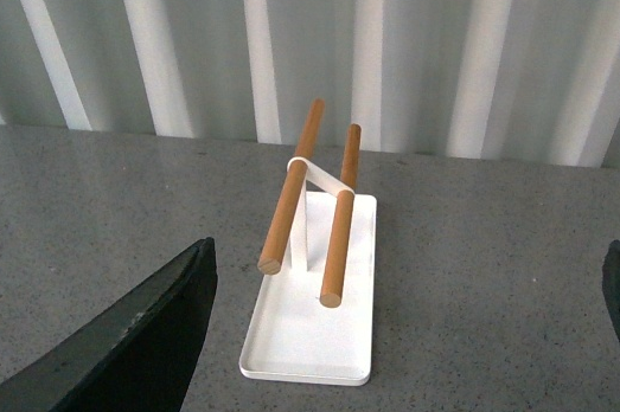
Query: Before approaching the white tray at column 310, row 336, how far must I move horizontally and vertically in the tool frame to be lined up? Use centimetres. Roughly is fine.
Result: 5 cm to the left, then 27 cm down
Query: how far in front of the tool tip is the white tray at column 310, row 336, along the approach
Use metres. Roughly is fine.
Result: 0.20 m
